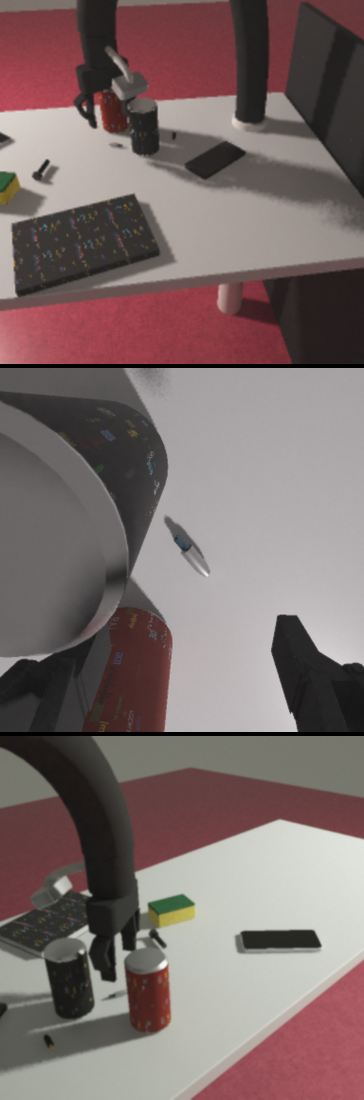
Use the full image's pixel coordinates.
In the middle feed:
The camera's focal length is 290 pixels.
Sideways, where's the can at (x=133, y=675) compared to the fingertips, in metres?
left by 0.033

Describe the move, relative to the hand, that would put the fingertips at the plug. Report lengths in metres.
right by 0.000, then up by 0.010, then forward by 0.059

Along the direction of approach, how far does the can at (x=133, y=675) lie ahead of the tips, in metres? Digits only.
0.006

In image space from the wrist cam, does the gripper go up or down toward the can at (x=133, y=675)?
down

